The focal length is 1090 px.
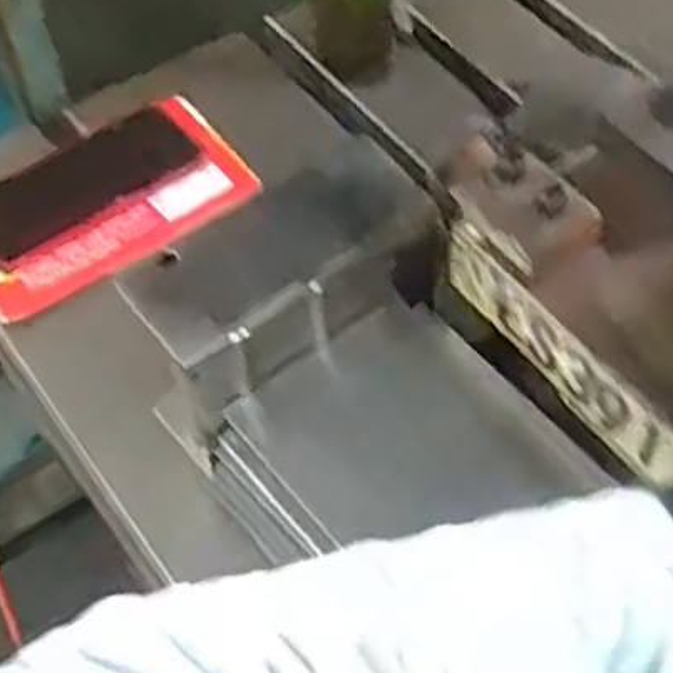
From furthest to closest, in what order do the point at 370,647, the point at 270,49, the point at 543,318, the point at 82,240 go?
1. the point at 270,49
2. the point at 82,240
3. the point at 543,318
4. the point at 370,647

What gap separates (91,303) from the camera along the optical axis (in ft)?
2.411

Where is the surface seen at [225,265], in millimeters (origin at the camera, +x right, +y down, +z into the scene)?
(-58, -37, 580)

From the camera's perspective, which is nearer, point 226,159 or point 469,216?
point 469,216

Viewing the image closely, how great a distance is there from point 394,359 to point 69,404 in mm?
268

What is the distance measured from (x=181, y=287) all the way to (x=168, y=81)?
34.5cm

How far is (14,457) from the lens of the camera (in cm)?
155.7

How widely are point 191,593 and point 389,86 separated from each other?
0.620 m

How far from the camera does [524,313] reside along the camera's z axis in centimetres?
56.4

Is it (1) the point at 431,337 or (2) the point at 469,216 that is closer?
(2) the point at 469,216

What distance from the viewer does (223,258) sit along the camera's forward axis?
58.3 cm

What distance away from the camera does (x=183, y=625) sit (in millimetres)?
297

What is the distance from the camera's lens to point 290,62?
854 millimetres

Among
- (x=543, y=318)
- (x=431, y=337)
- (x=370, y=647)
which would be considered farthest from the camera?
(x=431, y=337)

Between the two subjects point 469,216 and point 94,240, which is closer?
point 469,216

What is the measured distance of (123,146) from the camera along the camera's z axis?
81.6 centimetres

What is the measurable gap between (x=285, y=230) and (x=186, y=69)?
0.311 metres

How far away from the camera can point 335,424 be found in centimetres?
62.7

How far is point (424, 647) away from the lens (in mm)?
301

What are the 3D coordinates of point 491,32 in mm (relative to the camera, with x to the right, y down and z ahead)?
(119, -234, 837)

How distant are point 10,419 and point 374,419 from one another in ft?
3.108

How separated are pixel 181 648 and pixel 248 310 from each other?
0.963 ft

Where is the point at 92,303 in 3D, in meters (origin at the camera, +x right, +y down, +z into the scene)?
(-0.160, -0.021, 0.735)
